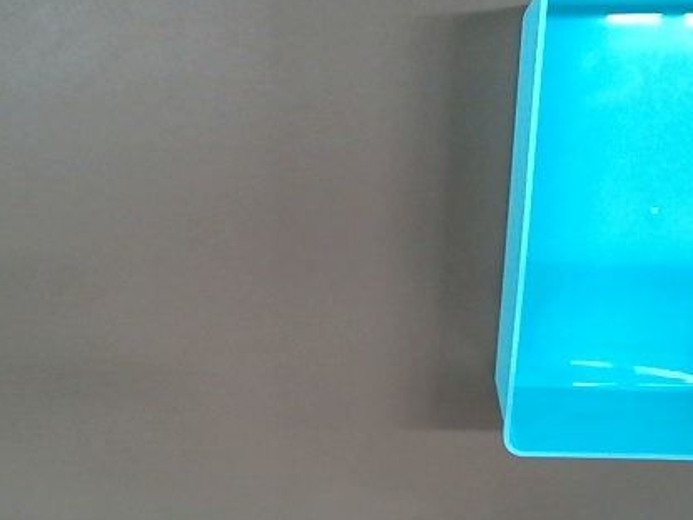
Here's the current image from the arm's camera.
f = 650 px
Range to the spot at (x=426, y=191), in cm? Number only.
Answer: 51.7
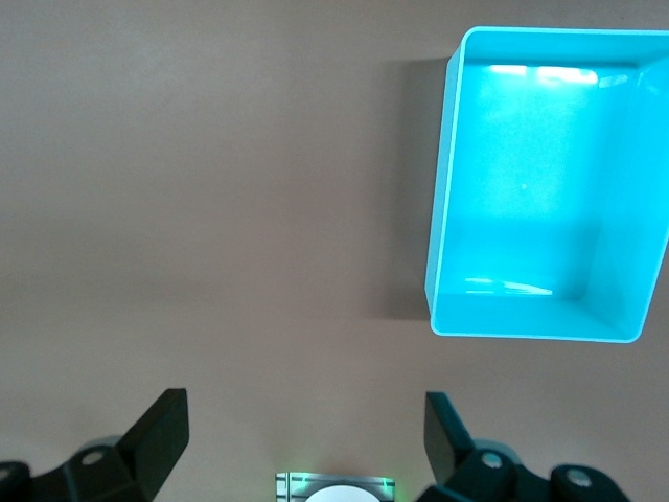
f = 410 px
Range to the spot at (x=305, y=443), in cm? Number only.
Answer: 64.4
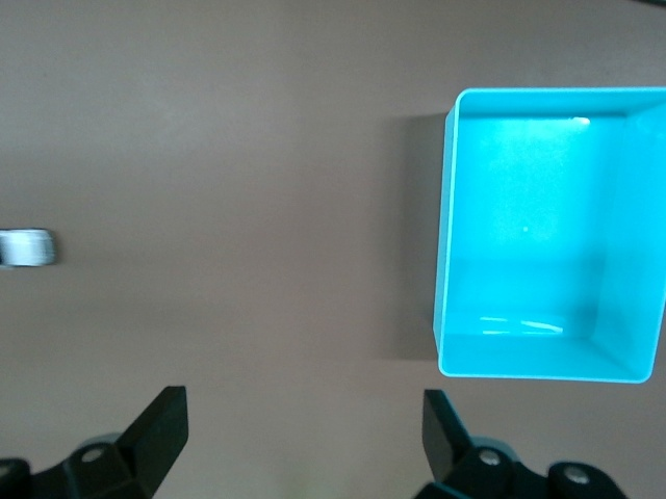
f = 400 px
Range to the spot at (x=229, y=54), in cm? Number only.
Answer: 51.2
